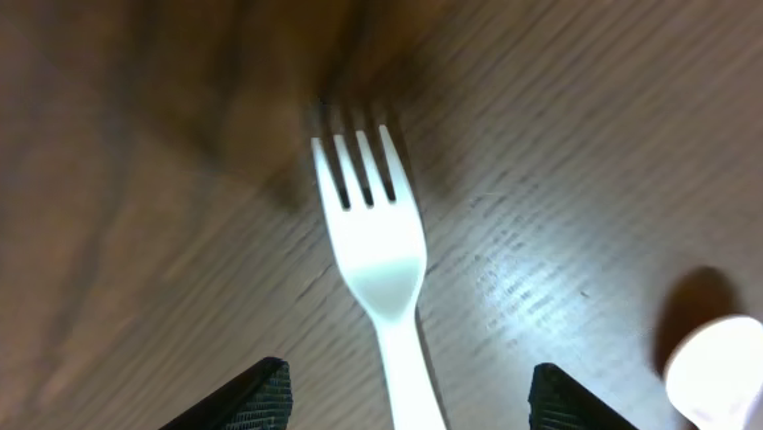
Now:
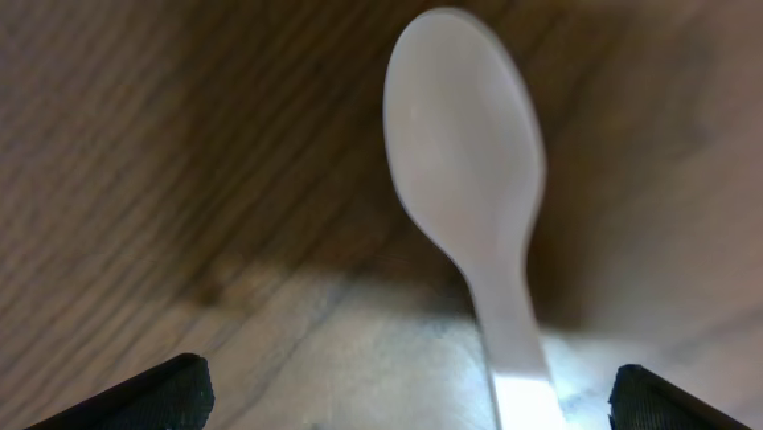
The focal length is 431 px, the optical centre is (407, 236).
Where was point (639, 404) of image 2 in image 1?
on the gripper
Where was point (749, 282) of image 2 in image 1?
out of view
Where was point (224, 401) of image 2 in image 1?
out of view
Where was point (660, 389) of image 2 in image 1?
on the gripper
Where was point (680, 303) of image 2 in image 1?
out of view
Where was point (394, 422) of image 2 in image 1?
out of view
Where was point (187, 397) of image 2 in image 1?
on the gripper
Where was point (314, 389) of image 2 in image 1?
out of view
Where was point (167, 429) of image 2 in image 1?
on the gripper
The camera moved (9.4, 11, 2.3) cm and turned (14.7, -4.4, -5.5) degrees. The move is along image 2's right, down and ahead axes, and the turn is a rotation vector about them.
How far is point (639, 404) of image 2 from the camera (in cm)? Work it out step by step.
Match in image 1: it moves with the camera, so can't triangulate
Estimated depth ≈ 8.4 cm
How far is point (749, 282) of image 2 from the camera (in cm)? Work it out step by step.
Match in image 1: out of view, so can't triangulate
Estimated depth ≈ 10.5 cm
